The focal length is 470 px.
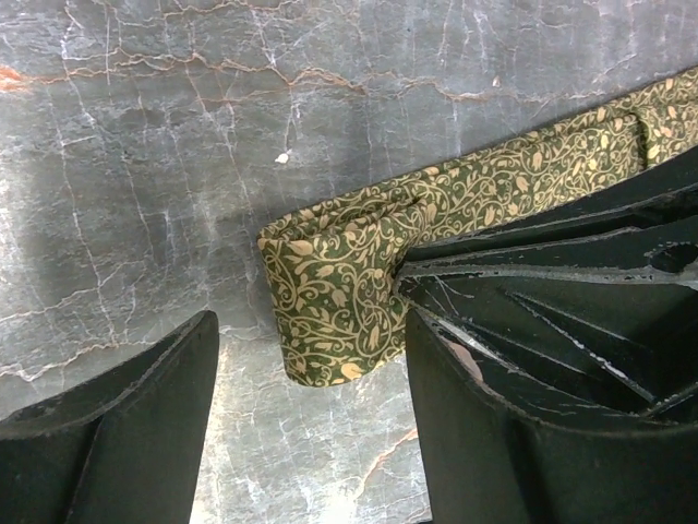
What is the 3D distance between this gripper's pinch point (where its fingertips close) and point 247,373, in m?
0.043

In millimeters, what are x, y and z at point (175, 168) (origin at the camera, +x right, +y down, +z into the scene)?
(-56, -30, 149)

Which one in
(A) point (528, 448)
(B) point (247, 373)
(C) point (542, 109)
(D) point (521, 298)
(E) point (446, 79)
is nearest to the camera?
(A) point (528, 448)

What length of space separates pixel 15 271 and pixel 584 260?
158mm

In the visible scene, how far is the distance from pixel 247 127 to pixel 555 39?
0.156 metres

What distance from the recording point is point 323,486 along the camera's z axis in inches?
7.98

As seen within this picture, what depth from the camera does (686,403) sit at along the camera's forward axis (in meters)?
0.123

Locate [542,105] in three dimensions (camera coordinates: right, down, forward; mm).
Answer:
(90, -73, 227)

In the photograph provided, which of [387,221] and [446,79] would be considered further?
[446,79]

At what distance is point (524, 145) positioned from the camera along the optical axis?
0.713 ft

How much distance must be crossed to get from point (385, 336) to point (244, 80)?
98 mm

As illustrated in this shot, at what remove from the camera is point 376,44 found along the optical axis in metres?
0.178

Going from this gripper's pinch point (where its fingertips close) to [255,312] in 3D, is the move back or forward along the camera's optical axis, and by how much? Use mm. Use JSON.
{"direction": "forward", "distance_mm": 24}

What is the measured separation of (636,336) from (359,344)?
3.08 inches

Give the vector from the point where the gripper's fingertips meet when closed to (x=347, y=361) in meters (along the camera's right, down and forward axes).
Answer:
(0.012, 0.013, 0.003)

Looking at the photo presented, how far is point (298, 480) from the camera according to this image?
195 millimetres

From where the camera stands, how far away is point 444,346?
0.110 metres

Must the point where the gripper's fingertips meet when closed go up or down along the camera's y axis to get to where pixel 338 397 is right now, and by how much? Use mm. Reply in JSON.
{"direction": "down", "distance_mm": 38}

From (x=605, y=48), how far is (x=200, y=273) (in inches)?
8.89

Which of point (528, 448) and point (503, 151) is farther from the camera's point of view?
point (503, 151)

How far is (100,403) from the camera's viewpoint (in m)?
0.076

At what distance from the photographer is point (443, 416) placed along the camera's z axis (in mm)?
105

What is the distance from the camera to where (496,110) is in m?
0.213

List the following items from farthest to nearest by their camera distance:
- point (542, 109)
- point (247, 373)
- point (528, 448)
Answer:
point (542, 109) → point (247, 373) → point (528, 448)

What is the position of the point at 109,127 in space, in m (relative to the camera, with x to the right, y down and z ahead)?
(-0.072, -0.041, 0.137)

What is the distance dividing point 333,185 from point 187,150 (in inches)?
2.18

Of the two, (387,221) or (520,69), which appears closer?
(387,221)
